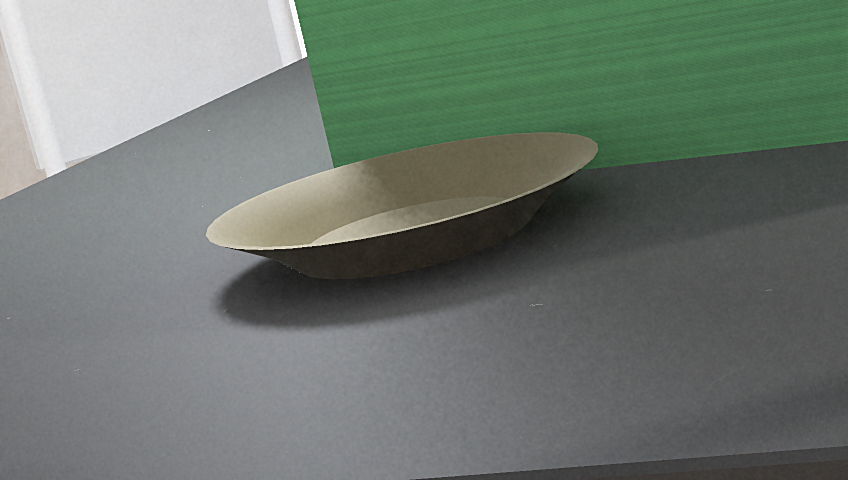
I'm trying to figure out how much farther back pixel (323, 148) is than pixel (561, 58). Any idea?
[A] 140 millimetres
[B] 211 millimetres
[B]

What's the camera depth reading for the plate at pixel (405, 203)?
[A] 360 millimetres
[B] 903 millimetres
[C] 570 millimetres
[C]

How far off is pixel (323, 148) from the plate at pixel (405, 203)?
[A] 132 millimetres
[B] 221 millimetres
[B]

